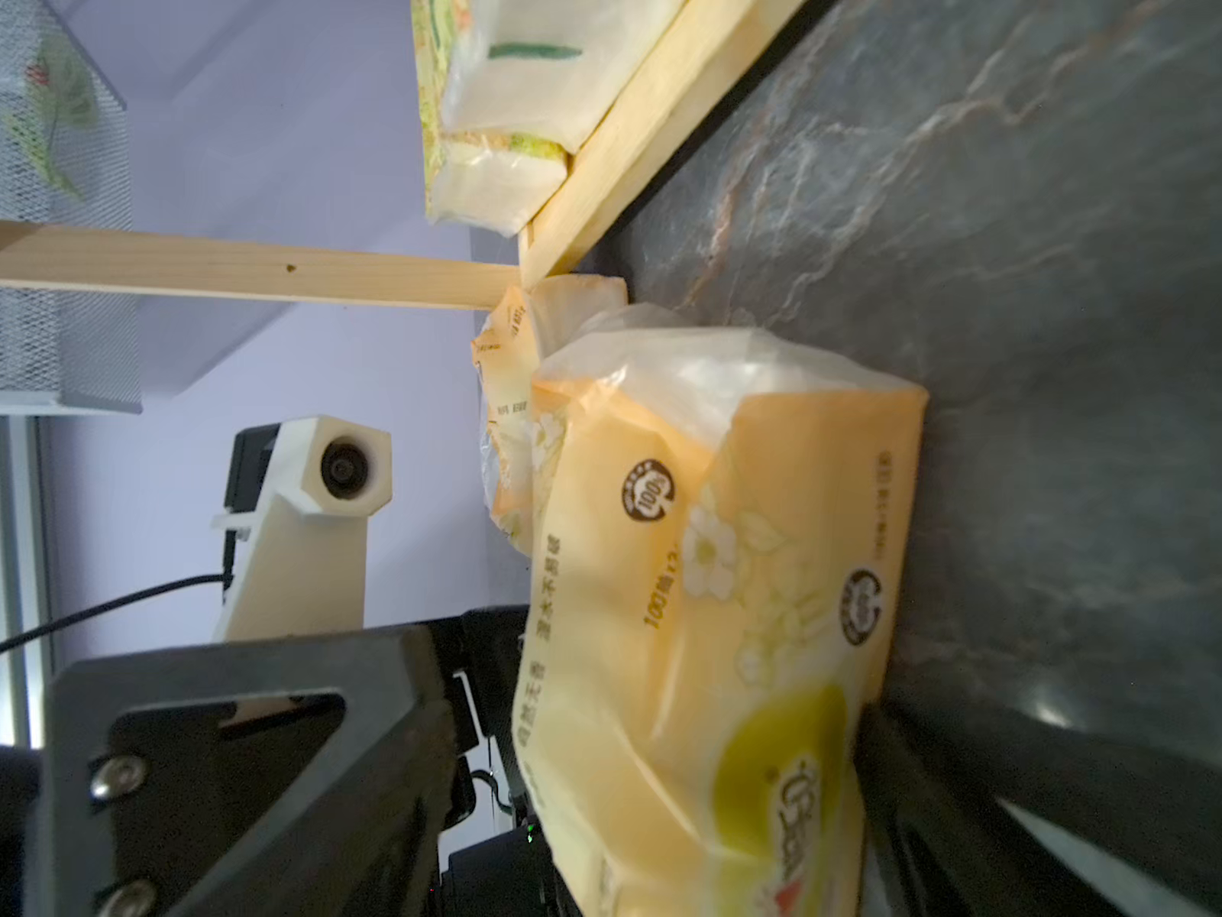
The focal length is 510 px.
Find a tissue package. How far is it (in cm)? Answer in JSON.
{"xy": [726, 463], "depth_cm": 7.4}
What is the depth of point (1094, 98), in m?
0.063
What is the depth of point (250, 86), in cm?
51.6
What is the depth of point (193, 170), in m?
0.500
